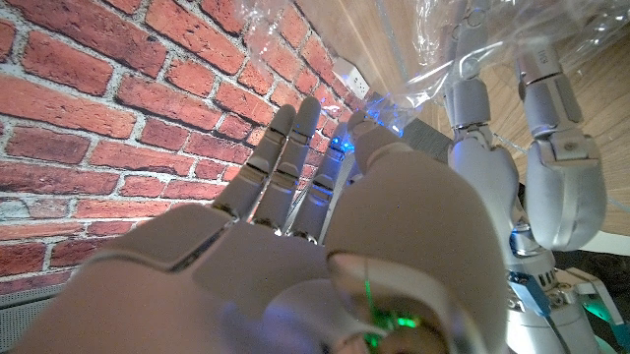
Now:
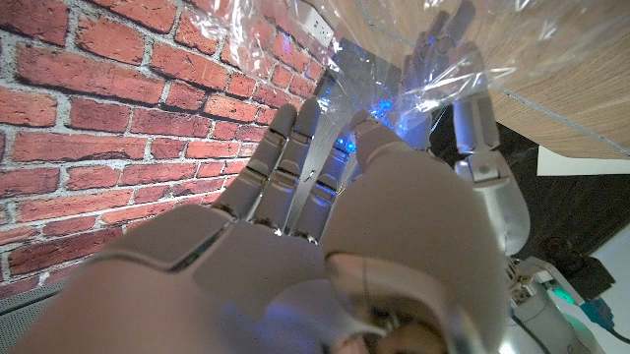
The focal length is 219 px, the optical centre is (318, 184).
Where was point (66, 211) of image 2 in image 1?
[112, 214]
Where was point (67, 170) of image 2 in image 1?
[125, 177]
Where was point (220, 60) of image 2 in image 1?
[270, 100]
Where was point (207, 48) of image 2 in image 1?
[261, 90]
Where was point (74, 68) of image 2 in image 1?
[157, 95]
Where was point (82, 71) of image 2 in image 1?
[162, 98]
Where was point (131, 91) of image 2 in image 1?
[193, 118]
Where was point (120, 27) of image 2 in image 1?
[200, 67]
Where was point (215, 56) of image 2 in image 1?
[266, 97]
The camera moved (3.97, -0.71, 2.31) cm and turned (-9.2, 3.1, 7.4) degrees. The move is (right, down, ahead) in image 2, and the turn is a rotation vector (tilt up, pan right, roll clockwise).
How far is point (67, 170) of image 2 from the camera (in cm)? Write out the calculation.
In image 1: (125, 177)
Lens distortion: small
With the camera's turn undone = (125, 177) rotated by (9.2, -3.1, -7.4) degrees = (99, 168)
Shift in x = 99 − 67 = 32 px
Pixels from centre = 99 − 318 = -219 px
Depth = (focal length × move right − pixels from centre × move ahead) ÷ shift = (219 × 3.97 − (-219) × 2.31) ÷ 32 = (869.43 − (-505.89)) ÷ 32 = 1375.32 ÷ 32 = 43.0 cm
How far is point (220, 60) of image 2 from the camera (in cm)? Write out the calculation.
In image 1: (270, 100)
Lens distortion: small, but non-square pixels can throw off triangulation
Depth by eye ≈ 54.0 cm
